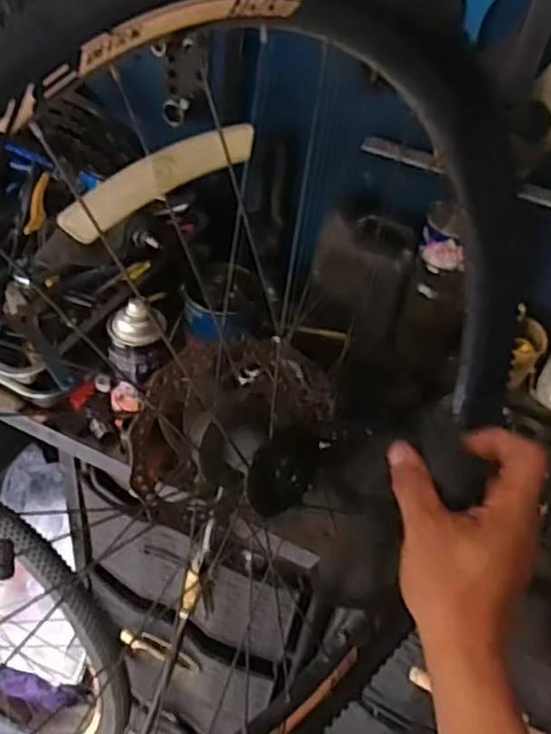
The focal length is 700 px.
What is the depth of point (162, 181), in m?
0.369
